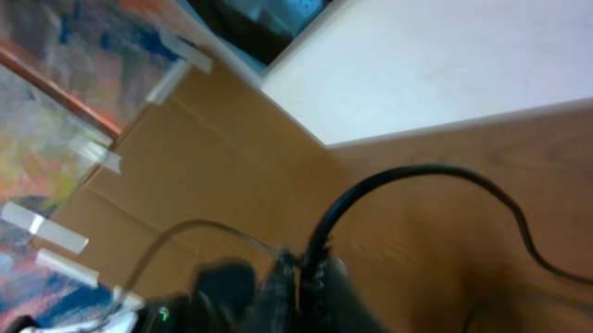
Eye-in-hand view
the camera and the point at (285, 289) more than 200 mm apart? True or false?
false
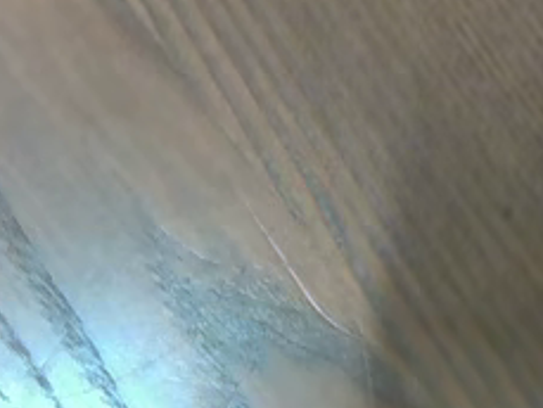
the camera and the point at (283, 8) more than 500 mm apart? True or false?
false
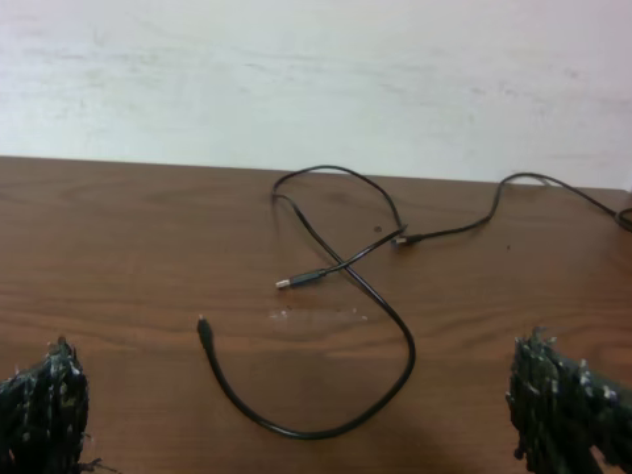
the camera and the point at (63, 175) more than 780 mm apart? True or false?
false
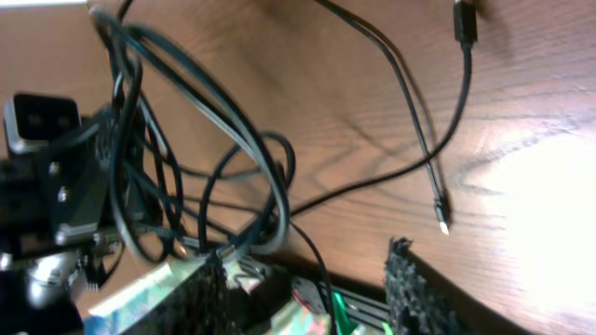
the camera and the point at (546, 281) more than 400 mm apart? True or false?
false
